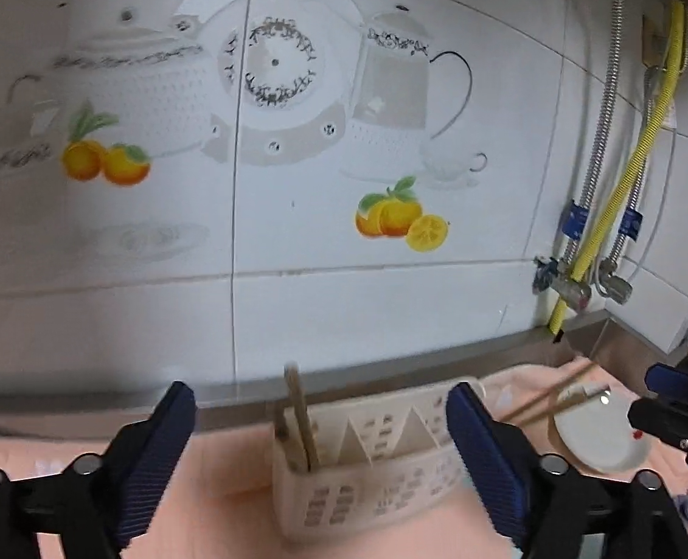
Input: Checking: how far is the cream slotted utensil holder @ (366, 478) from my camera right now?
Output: 243 millimetres.
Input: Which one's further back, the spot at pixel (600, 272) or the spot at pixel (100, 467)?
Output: The spot at pixel (600, 272).
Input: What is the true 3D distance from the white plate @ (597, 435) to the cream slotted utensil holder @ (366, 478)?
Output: 421 millimetres.
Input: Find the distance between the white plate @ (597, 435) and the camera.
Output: 432 millimetres.
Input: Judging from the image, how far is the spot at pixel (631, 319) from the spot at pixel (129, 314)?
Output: 745 millimetres.
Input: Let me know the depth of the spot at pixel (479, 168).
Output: 328 millimetres.
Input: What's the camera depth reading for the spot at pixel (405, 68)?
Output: 257 millimetres.
